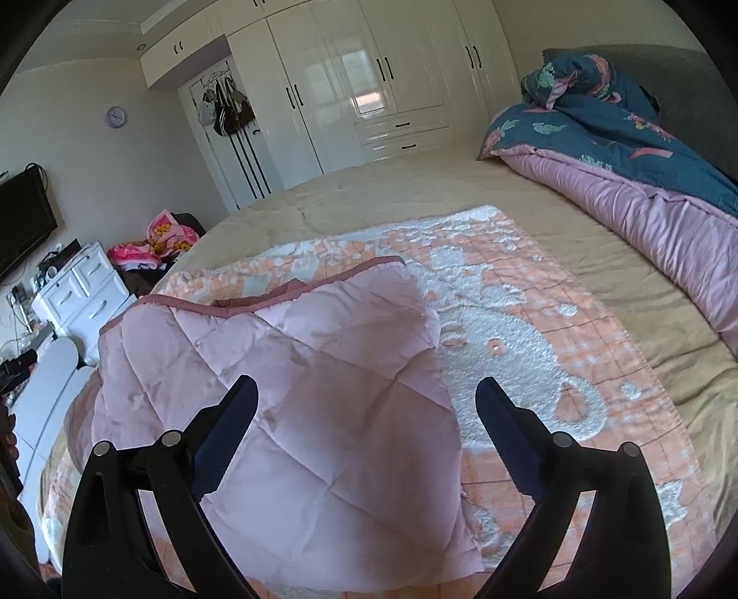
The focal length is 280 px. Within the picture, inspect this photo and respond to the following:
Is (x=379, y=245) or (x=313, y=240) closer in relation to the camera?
(x=379, y=245)

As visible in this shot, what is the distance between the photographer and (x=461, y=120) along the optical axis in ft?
6.536

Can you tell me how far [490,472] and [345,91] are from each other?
2.578 meters

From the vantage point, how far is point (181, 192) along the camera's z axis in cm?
228.1

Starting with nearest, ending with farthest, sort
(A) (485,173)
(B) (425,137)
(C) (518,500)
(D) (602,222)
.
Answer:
(C) (518,500)
(D) (602,222)
(A) (485,173)
(B) (425,137)

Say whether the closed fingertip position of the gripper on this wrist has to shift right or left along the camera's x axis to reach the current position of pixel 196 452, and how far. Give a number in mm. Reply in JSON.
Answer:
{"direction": "left", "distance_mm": 48}

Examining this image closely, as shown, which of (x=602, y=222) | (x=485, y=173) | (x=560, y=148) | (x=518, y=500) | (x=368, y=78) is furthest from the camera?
(x=368, y=78)

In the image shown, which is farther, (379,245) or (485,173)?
(485,173)

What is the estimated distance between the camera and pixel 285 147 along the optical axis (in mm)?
2193

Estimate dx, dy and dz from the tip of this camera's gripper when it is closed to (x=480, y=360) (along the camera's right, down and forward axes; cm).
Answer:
(11.9, 2.3, 14.9)

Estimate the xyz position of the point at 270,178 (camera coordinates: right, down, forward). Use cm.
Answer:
(-107.6, -139.1, 281.6)

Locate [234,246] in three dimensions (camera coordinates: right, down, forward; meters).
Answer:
(-0.461, -0.199, 0.897)

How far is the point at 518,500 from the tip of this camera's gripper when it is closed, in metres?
0.163

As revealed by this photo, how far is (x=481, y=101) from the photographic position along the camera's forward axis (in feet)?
6.098

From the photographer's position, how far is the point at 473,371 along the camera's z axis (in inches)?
10.60

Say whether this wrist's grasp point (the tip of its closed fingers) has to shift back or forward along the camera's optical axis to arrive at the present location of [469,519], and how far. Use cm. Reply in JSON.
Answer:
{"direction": "forward", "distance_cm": 2.7}

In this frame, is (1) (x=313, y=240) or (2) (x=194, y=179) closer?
(1) (x=313, y=240)

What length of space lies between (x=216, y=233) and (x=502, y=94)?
251.9 cm

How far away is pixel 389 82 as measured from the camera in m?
1.833

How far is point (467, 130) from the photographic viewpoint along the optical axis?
2048 mm

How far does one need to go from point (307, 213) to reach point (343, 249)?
0.451 m

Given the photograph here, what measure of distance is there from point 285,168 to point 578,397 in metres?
2.663

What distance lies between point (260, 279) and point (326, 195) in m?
0.619

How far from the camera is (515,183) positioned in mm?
691

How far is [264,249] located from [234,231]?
1.500ft

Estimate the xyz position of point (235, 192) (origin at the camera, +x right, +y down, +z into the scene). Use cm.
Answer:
(-156.6, -132.0, 294.7)

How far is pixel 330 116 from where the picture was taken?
6.649ft
